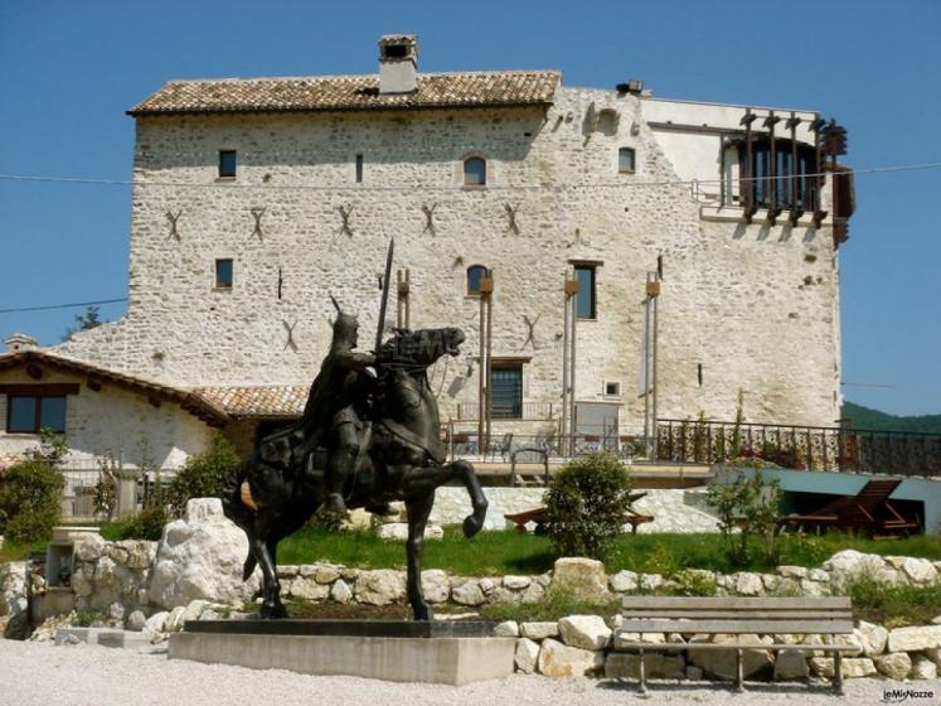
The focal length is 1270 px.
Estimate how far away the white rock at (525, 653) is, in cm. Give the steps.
Endpoints: (527, 638), (527, 674)
Physical size ≈ 36.9 cm
Size in the image = 674 - 638 = 36 px
Distance = focal length * physical size / size in the image = 1270 * 36.9 / 36 = 1301.8 cm
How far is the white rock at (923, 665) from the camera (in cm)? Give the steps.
Endpoints: (911, 671), (938, 671)
Physical size ≈ 28.5 cm
Size in the image = 938 - 911 = 27 px
Distance = focal length * physical size / size in the image = 1270 * 28.5 / 27 = 1340.6 cm
